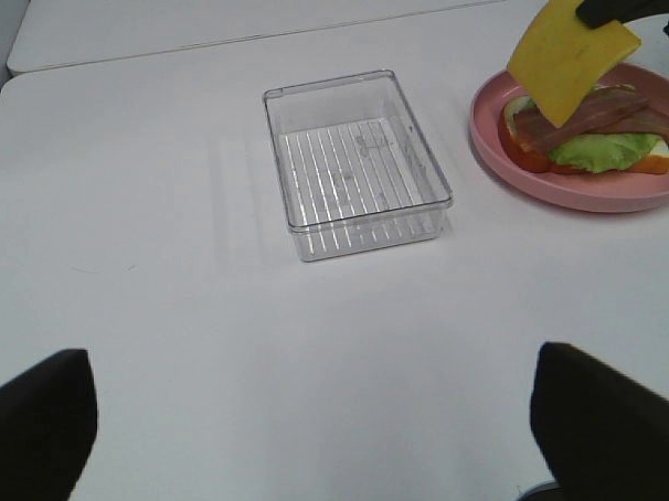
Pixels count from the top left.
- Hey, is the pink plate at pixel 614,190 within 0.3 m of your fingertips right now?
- Nope.
